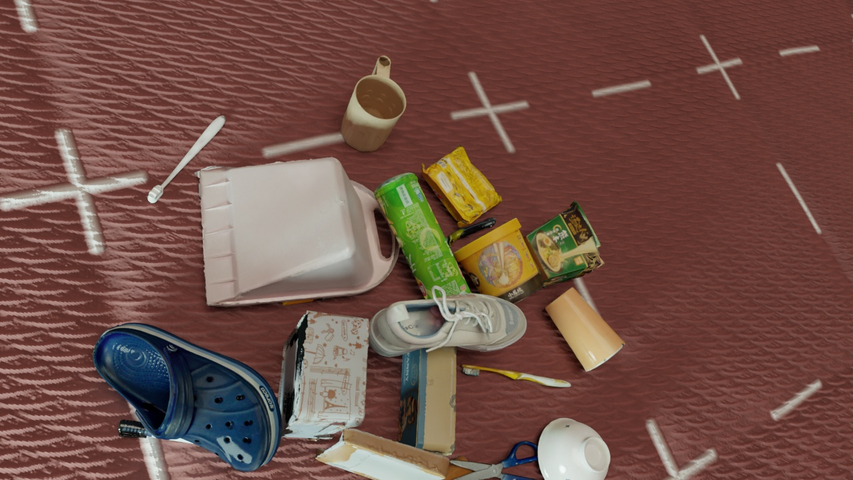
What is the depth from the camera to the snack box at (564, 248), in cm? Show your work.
Edges: (551, 218), (580, 277)
Real size across the view ≈ 10.8 cm
Size in the image = √((580 − 551)² + (277 − 218)²) = 66 px
Focal length ≈ 610 px
Distance from the camera = focal length × real size / size in the image = 610 × 10.8 / 66 = 99.8 cm
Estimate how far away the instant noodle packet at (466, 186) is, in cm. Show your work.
Edges: (441, 158), (482, 214)
Real size across the view ≈ 11.9 cm
Size in the image = √((482 − 441)² + (214 − 158)²) = 69 px
Distance from the camera = focal length × real size / size in the image = 610 × 11.9 / 69 = 105.2 cm
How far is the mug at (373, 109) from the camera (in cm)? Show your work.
Edges: (391, 63), (343, 139)
Real size across the view ≈ 14.6 cm
Size in the image = √((391 − 343)² + (139 − 63)²) = 90 px
Distance from the camera = focal length × real size / size in the image = 610 × 14.6 / 90 = 99.0 cm
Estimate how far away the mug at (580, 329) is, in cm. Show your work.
Edges: (559, 296), (607, 360)
Real size across the view ≈ 13.2 cm
Size in the image = √((607 − 559)² + (360 − 296)²) = 80 px
Distance from the camera = focal length × real size / size in the image = 610 × 13.2 / 80 = 100.7 cm
